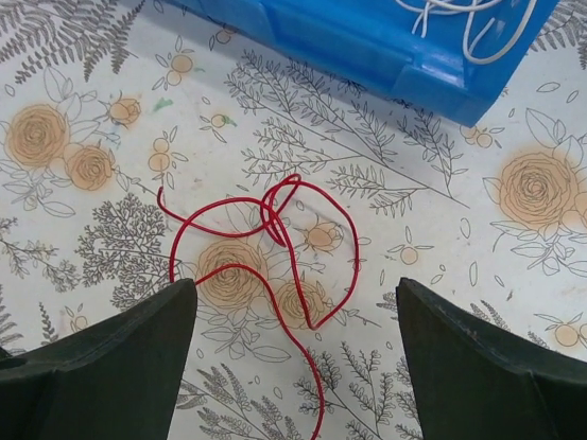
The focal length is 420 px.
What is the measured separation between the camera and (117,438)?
86 mm

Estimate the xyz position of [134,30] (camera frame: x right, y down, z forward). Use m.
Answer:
(-0.097, -0.116, 0.258)

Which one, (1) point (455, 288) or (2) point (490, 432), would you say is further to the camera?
(1) point (455, 288)

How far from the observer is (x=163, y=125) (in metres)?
0.247

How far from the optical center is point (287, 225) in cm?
23.1

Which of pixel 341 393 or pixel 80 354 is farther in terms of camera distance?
pixel 341 393

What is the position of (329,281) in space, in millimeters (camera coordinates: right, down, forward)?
(19, 33, 224)

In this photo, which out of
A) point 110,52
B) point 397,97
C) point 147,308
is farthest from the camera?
point 110,52

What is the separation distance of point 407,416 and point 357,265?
82 mm

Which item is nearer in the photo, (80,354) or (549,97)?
(80,354)

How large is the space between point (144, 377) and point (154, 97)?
192 mm

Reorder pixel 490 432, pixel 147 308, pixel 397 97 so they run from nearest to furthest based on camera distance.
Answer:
pixel 490 432, pixel 147 308, pixel 397 97

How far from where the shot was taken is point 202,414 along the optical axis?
0.726ft

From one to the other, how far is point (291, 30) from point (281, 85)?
4.3 cm

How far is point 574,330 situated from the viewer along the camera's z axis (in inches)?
8.19

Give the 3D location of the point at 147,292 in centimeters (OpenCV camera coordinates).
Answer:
(-8.2, 4.1, 23.4)

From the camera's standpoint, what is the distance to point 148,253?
0.237 meters

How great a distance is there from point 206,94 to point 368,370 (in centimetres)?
18.0

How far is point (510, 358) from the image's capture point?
7.8cm

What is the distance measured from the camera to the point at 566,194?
0.218 m

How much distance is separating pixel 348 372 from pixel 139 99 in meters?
0.198

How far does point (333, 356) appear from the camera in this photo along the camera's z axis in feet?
0.717

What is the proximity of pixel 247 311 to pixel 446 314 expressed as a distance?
0.139 meters
